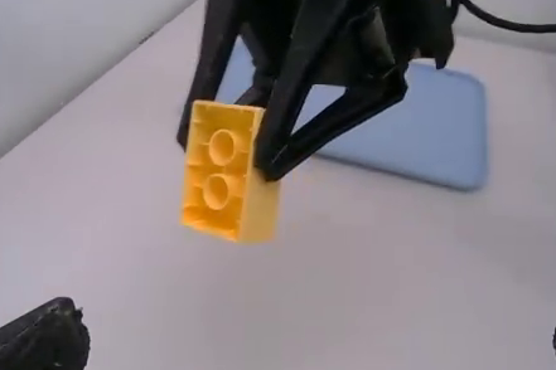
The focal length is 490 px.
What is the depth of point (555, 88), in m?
0.79
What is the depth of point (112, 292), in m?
0.41
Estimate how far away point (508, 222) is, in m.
0.53
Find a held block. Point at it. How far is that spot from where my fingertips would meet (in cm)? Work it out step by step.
Where the fingertips would meet: pixel (318, 327), depth ~ 9.5 cm
Held block: pixel (228, 174), depth ~ 17.6 cm
Forward = object depth - fingertip depth = 17.6 - 9.5 = 8.1 cm
Right of the fingertips ~ -3.2 cm
Down from the fingertips ~ -2.6 cm
Straight-line distance = sqrt(forward**2 + right**2 + down**2) = sqrt(8.1**2 + (-3.2)**2 + (-2.6)**2) = 9.1 cm
